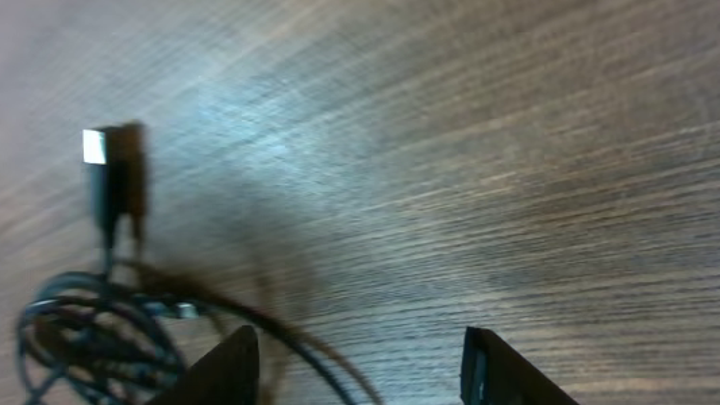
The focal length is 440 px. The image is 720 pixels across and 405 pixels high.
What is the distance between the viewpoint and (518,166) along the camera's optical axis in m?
0.112

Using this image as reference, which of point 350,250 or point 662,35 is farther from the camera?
point 350,250

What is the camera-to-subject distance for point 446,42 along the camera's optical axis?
0.366ft

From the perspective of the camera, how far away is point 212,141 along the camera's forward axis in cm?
15.3

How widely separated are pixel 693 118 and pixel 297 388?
5.94 inches

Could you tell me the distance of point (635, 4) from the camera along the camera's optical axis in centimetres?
9.3

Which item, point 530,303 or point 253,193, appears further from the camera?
point 253,193

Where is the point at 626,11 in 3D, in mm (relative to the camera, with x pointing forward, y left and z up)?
(94, -59, 42)

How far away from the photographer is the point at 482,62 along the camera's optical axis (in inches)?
4.30

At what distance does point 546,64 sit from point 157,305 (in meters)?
0.169

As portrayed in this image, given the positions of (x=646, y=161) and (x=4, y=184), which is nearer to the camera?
(x=646, y=161)

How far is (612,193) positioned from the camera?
0.105m

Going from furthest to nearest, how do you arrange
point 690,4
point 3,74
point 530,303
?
point 3,74, point 530,303, point 690,4

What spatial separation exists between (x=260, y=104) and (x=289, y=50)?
2.0 cm

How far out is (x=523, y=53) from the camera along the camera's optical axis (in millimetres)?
104

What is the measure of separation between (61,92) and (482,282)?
0.591 ft

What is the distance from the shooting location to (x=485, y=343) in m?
0.085

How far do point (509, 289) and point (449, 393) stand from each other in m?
0.043

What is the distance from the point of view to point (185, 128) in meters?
0.156

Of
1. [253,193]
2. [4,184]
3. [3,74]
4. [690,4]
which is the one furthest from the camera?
[4,184]

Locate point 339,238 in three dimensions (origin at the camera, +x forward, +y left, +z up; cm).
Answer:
(14.2, 0.6, -1.1)

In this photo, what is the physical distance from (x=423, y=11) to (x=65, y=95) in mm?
153

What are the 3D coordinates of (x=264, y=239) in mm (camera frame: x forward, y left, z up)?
(155, 33, -13)
